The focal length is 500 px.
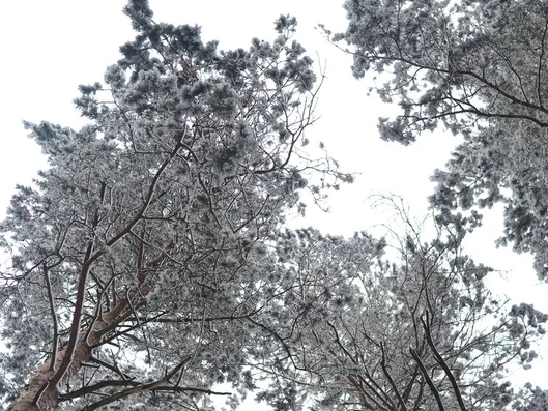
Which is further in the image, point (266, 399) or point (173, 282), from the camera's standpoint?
point (266, 399)

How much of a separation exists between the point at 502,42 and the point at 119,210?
6105mm

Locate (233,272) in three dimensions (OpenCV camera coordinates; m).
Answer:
(-0.46, 0.77, 5.75)

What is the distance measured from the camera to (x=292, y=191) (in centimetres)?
703

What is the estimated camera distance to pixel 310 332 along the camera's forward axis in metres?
6.71

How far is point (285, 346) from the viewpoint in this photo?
20.6 feet

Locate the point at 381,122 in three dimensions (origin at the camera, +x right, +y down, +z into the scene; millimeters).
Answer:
(2003, -1540, 9240)

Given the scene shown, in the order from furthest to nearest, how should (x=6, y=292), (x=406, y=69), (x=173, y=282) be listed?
1. (x=406, y=69)
2. (x=6, y=292)
3. (x=173, y=282)

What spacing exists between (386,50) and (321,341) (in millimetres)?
4829

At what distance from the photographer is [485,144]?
989 cm

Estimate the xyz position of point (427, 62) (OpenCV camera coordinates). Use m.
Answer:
(2.55, -2.38, 8.26)

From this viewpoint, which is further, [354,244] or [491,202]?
[491,202]

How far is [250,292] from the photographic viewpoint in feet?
21.9

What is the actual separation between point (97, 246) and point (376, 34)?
5722 millimetres

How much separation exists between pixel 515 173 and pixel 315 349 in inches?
210

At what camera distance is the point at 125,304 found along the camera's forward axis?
6.97 metres

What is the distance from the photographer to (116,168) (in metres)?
6.53

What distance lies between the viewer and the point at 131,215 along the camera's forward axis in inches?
261

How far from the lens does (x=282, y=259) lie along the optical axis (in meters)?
6.95

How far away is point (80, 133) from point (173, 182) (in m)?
2.12

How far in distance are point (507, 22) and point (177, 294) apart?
21.2ft

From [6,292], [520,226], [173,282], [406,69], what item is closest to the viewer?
[173,282]

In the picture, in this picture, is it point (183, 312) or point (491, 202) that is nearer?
point (183, 312)
